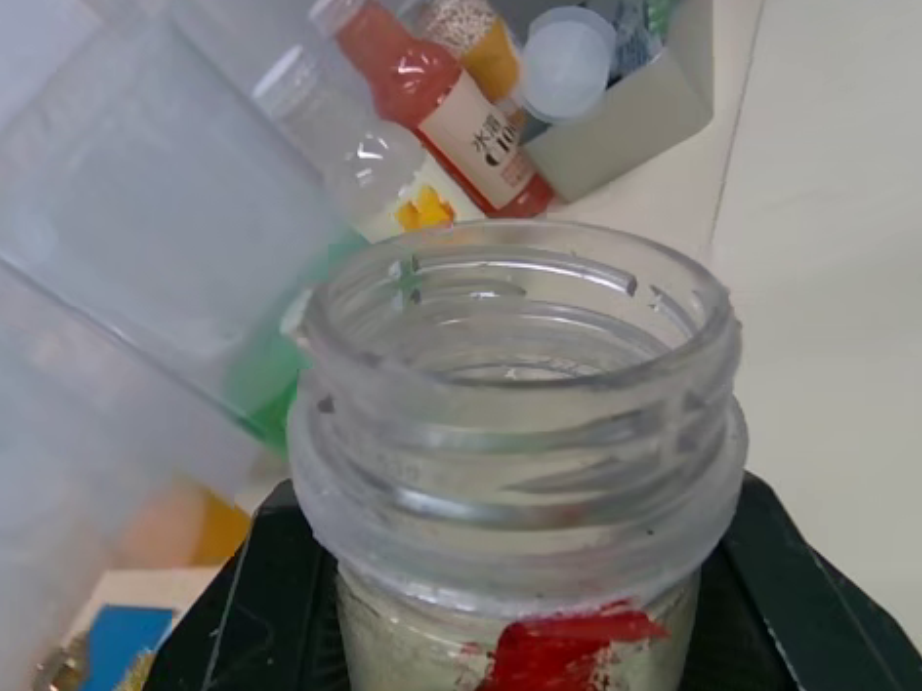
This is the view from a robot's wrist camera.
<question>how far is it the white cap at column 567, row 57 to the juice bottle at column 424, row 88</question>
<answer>Approximately 10.1 cm</answer>
